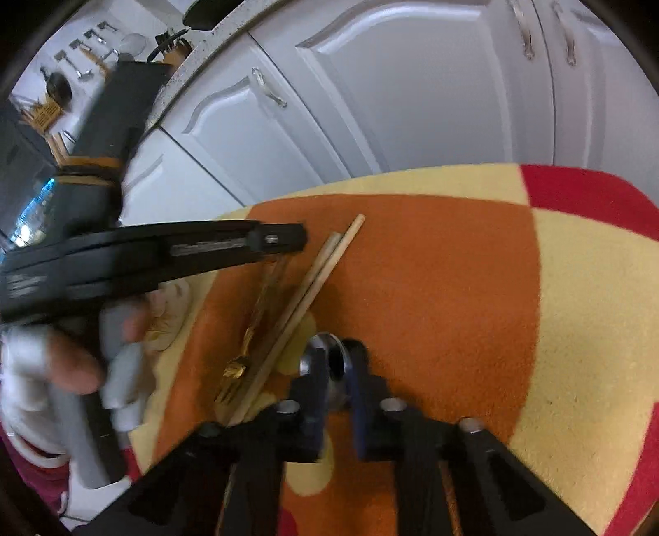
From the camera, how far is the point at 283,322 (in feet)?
0.512

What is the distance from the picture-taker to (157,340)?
22.0 cm

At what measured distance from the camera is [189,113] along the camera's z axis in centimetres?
45.2

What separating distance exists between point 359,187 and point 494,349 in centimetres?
15.2

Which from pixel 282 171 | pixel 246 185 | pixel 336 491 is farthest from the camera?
pixel 246 185

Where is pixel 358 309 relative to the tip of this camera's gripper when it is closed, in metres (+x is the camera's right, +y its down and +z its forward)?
(0.013, -0.027, 0.010)

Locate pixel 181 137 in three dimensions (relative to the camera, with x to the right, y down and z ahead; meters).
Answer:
(-0.439, -0.455, 0.545)

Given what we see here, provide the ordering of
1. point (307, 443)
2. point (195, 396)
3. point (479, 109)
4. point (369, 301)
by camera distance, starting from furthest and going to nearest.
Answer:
point (479, 109)
point (195, 396)
point (369, 301)
point (307, 443)

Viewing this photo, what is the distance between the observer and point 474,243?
0.120 m

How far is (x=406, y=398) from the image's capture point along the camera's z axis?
0.343 feet

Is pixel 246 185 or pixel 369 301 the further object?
pixel 246 185

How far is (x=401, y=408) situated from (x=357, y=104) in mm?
472

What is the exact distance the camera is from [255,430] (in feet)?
0.227

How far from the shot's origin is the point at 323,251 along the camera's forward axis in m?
0.165

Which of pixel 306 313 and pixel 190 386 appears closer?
pixel 306 313

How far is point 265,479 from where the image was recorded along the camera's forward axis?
5.0 cm

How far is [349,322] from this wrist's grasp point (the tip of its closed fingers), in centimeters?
2.4

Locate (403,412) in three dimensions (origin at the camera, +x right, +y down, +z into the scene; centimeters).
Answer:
(2.4, 4.1, 7.7)

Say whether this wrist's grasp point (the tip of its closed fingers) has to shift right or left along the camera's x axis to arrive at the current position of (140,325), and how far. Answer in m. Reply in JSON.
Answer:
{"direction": "left", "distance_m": 0.088}

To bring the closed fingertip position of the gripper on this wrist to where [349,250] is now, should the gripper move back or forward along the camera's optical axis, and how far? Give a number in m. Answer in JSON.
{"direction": "forward", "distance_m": 0.034}

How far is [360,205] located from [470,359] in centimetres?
12.9

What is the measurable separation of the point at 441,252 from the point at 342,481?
0.129 meters

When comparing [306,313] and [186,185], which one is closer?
[306,313]

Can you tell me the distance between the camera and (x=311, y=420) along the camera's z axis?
0.076 m

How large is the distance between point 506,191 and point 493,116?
1.027ft

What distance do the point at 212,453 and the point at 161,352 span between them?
238 millimetres

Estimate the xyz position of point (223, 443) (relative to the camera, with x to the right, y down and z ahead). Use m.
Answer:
(-0.033, 0.046, 0.063)
